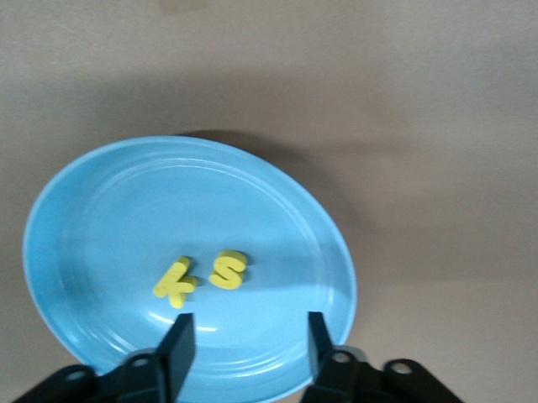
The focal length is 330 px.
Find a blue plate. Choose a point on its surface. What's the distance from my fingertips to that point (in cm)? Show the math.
Where the fingertips would meet: pixel (251, 328), depth ≈ 16.4 cm
Blue plate: pixel (118, 210), depth ≈ 19.2 cm
Forward = object depth - fingertip depth = 19.2 - 16.4 = 2.8 cm
Right of the fingertips ≈ -8.1 cm
Down from the fingertips ≈ -5.9 cm
Straight-line distance = √(forward² + right² + down²) = √(2.8² + (-8.1)² + (-5.9)²) = 10.4 cm
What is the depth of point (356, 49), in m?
0.157
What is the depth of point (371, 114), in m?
0.168
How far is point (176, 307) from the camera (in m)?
0.217
